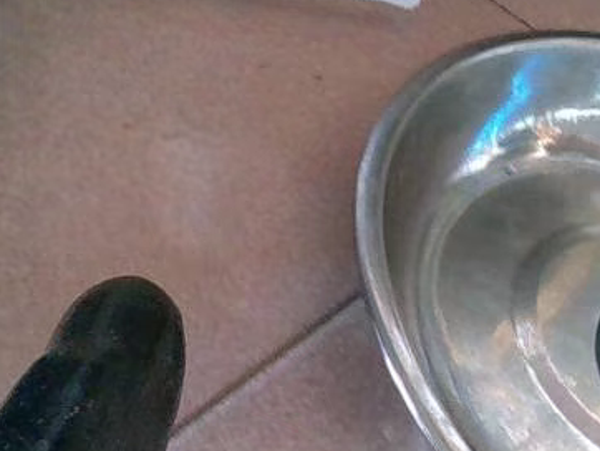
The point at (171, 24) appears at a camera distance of 21 cm.
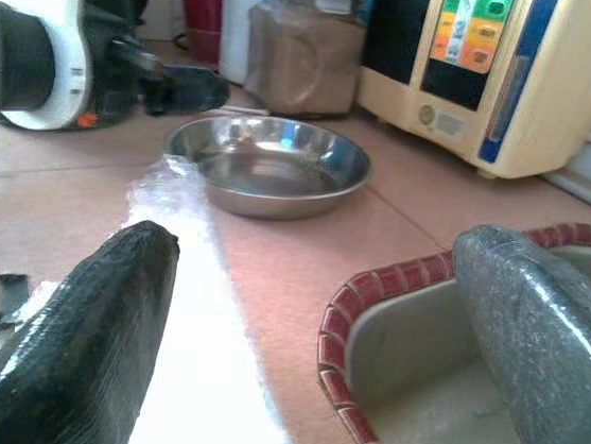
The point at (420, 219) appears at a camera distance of 33 cm.
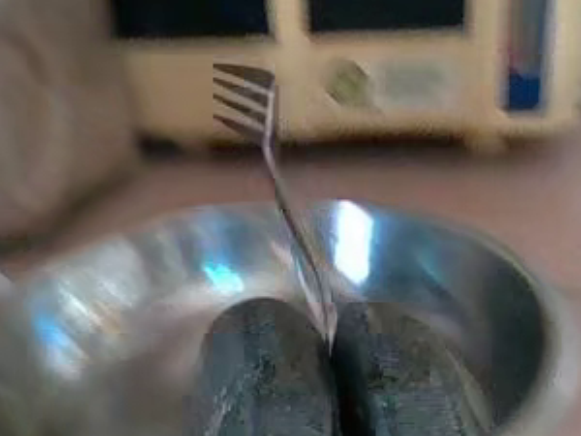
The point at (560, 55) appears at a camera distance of 34 cm.
